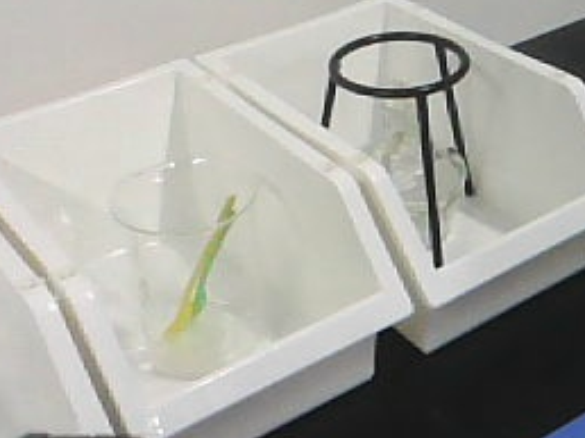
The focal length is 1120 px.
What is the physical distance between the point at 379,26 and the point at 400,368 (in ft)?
0.862

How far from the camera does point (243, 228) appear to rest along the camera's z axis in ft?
2.084

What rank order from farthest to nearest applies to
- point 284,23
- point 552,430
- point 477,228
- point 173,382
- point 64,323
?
point 284,23 > point 477,228 > point 173,382 > point 552,430 > point 64,323

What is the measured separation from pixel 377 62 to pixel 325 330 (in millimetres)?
216

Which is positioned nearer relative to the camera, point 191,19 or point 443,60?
point 443,60

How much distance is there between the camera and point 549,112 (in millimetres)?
652

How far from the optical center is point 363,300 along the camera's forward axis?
55.6 centimetres

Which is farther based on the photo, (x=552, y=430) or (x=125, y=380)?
(x=552, y=430)

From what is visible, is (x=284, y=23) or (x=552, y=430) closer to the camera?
(x=552, y=430)

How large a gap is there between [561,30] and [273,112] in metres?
0.419

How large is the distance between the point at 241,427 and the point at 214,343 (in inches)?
3.22

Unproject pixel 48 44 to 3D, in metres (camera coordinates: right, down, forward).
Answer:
(-0.153, -0.110, 0.722)

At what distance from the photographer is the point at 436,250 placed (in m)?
0.639

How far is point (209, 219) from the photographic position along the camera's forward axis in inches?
26.26

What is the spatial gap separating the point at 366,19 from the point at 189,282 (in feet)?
0.832

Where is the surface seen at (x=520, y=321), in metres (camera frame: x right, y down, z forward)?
(0.131, 0.059, 0.637)

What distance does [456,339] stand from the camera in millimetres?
629

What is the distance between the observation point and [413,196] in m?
0.641

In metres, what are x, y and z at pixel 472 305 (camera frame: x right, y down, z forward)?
(0.101, 0.049, 0.621)

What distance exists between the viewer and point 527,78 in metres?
0.660

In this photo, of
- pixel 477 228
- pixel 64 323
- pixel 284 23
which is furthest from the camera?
pixel 284 23

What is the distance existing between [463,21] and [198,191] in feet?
1.078

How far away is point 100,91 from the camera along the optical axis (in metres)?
0.685
